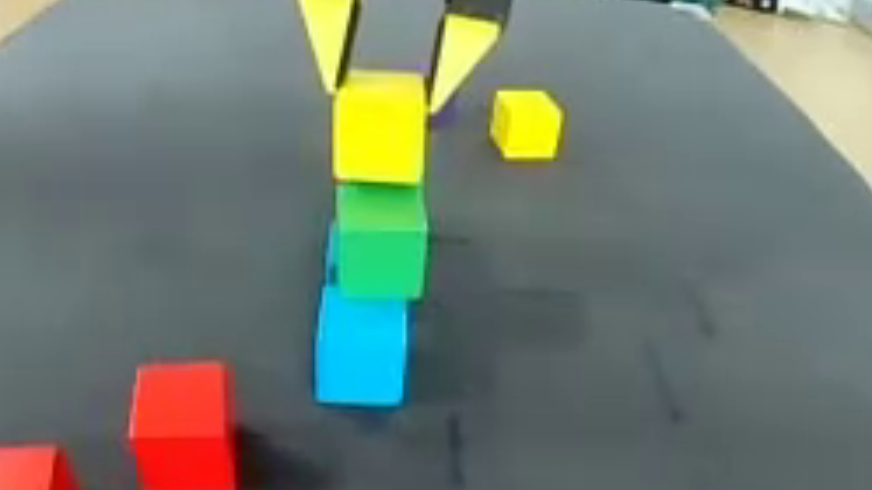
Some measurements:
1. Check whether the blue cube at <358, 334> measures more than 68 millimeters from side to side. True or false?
False
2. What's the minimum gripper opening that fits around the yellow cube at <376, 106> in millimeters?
Looks like 30 millimeters.
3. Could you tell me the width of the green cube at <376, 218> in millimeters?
The green cube at <376, 218>: about 29 millimeters.
